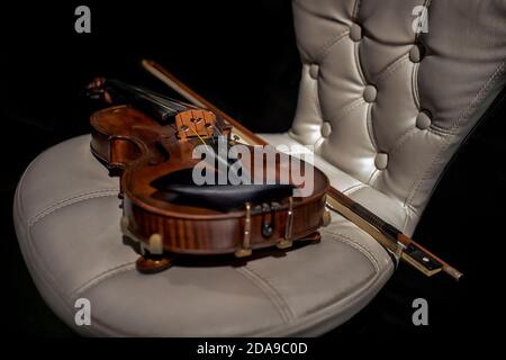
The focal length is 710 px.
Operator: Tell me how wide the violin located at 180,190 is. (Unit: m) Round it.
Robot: It's about 0.19 meters across.
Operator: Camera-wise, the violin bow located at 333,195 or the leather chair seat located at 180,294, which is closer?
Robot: Looks like the leather chair seat.
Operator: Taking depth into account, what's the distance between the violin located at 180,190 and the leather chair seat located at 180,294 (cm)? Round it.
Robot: The distance is about 12 centimeters.
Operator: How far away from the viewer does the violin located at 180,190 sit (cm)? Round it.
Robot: Close to 79 centimeters.
